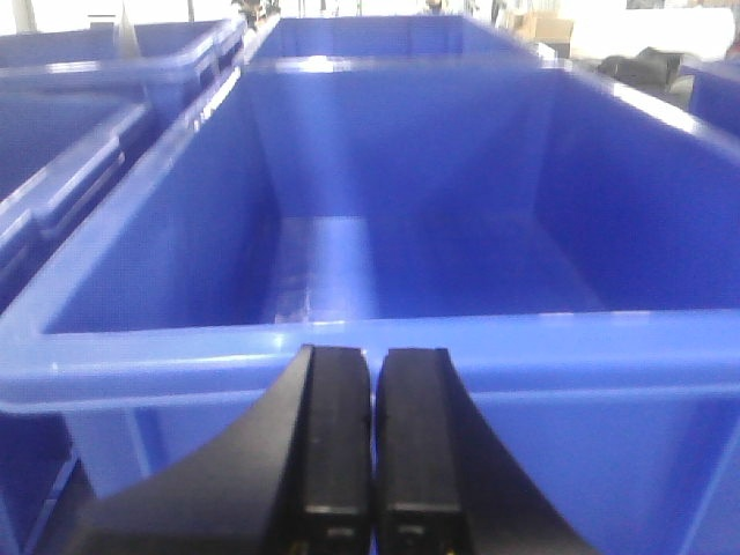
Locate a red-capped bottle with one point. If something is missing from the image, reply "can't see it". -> can't see it
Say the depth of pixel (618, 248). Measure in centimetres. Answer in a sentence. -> It's roughly 45.7 cm from the lens.
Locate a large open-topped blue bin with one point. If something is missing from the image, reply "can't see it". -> (347, 332)
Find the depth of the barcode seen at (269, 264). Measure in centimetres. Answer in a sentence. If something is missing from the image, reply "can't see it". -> can't see it
